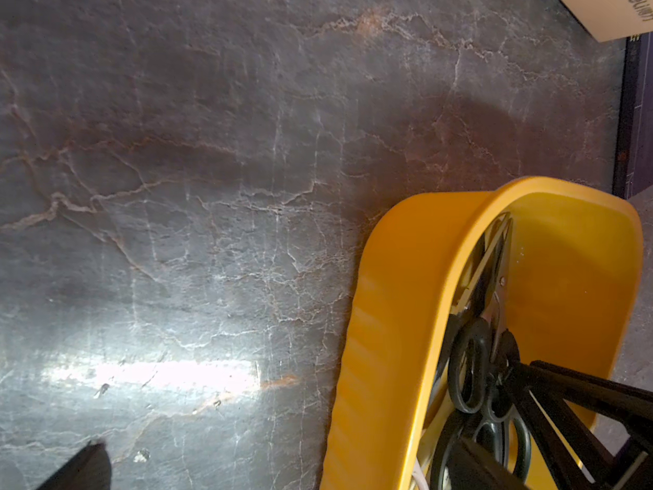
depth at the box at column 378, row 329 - 165 millimeters.
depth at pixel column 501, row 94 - 232 millimeters.
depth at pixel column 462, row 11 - 202 millimeters.
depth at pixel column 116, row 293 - 129 millimeters.
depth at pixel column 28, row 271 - 112 millimeters.
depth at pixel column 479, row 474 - 86 millimeters.
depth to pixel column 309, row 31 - 156 millimeters.
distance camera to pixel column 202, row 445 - 162 millimeters.
